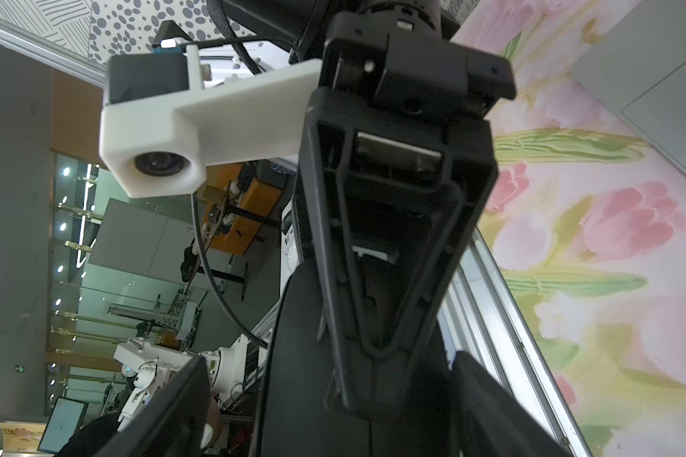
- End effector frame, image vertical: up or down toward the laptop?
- up
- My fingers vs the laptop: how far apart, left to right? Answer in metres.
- right: 0.306 m
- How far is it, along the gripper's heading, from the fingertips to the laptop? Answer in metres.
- 0.227 m
